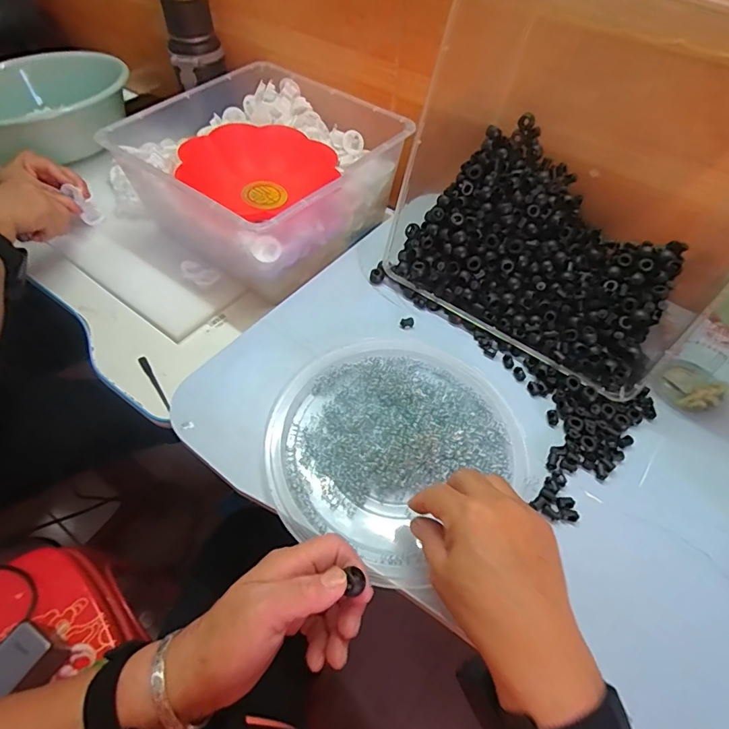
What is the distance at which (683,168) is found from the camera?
1.603 feet

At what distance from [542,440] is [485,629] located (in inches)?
8.94

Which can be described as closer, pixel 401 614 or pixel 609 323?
pixel 609 323

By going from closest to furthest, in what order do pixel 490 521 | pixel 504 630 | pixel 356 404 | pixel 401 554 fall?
1. pixel 504 630
2. pixel 490 521
3. pixel 401 554
4. pixel 356 404

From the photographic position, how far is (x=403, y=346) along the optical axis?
504 mm

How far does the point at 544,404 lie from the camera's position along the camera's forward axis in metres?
0.47

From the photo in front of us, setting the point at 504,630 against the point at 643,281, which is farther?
the point at 643,281

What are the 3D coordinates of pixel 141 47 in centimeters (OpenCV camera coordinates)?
(-48.4, -68.6, 100.0)

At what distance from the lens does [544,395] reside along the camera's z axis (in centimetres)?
47.8

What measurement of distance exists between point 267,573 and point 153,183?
53.3 centimetres

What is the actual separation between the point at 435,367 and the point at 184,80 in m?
0.61

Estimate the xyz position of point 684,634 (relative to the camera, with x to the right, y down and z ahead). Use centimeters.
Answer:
(25.3, 21.3, 36.5)

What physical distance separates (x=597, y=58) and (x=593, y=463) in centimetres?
40.3

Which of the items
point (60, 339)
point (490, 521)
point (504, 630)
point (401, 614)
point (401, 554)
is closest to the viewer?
point (504, 630)

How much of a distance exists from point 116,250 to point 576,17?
0.64 m

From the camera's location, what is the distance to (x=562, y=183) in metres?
0.52

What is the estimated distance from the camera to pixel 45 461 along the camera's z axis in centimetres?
70.9

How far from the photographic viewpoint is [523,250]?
516 mm

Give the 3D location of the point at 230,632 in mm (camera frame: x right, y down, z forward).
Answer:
(-75, 150, 259)

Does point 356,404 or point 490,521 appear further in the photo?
point 356,404

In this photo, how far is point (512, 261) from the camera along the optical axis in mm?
513

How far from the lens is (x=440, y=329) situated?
52.4cm

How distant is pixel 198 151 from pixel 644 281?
568 mm
